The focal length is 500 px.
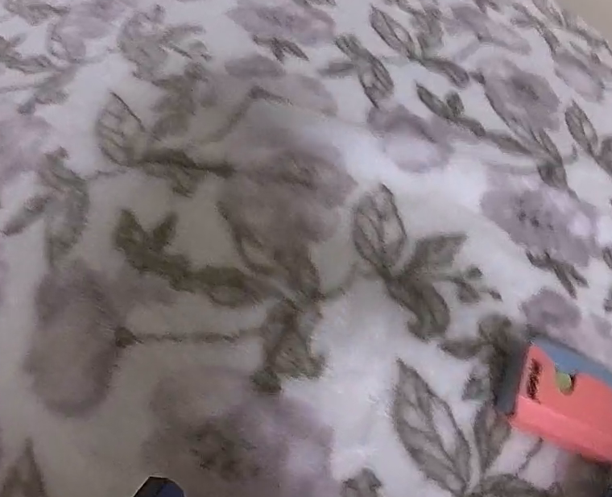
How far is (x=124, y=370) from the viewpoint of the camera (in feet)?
0.598

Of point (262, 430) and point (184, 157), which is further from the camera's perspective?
point (184, 157)

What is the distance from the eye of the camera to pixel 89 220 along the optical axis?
21.5 cm

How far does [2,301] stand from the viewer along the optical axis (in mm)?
190

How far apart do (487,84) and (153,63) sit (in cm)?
21.4

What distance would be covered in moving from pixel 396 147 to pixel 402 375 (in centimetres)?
11.6

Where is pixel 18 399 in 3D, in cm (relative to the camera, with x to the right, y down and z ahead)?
(-11.9, 5.3, 17.0)

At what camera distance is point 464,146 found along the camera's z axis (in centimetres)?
27.2

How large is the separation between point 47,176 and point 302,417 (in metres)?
0.172

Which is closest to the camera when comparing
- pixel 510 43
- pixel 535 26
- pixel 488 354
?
pixel 488 354

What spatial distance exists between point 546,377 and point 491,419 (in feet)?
0.098

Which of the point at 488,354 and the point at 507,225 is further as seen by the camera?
the point at 507,225

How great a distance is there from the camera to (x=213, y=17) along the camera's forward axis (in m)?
0.306

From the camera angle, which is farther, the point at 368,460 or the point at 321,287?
the point at 321,287

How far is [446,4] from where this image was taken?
36.2 cm

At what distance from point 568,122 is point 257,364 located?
0.269 metres

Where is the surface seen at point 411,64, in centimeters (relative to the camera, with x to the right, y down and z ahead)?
(6.4, -12.3, 30.6)

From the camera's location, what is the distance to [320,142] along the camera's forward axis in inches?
9.95

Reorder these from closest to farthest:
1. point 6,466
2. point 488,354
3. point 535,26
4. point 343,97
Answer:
point 6,466 → point 488,354 → point 343,97 → point 535,26

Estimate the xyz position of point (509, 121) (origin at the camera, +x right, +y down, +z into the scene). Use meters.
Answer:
(0.126, -0.086, 0.293)

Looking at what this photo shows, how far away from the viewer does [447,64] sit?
0.314 meters

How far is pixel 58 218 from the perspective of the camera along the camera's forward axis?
0.214m
